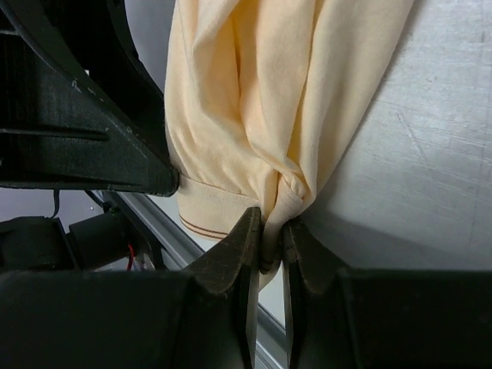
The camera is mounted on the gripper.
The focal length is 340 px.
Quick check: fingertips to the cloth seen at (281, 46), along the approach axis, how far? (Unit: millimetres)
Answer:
12 millimetres
